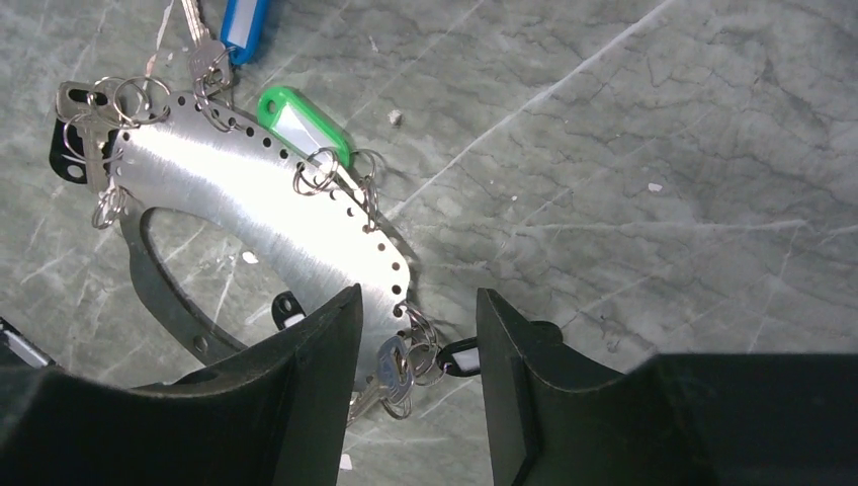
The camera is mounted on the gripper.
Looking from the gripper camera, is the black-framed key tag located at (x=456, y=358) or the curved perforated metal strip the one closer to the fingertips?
The black-framed key tag

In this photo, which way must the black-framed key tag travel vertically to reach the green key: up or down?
Up

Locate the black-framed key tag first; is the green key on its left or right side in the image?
Left

